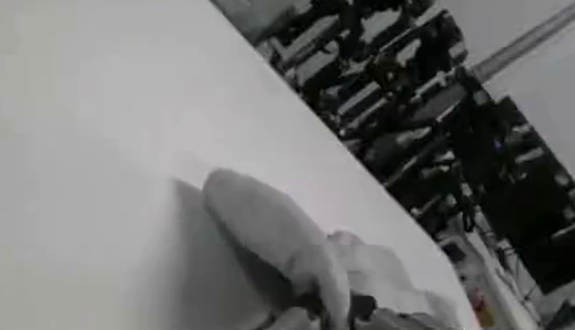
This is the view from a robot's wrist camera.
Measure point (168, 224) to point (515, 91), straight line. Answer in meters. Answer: around 2.055 m
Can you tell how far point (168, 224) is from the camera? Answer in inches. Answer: around 10.7 in
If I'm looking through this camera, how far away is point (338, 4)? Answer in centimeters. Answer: around 112.2 cm
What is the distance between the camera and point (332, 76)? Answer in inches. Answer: around 40.1 in
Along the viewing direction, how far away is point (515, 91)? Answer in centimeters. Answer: around 195.3 cm
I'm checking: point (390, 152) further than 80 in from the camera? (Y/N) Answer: N
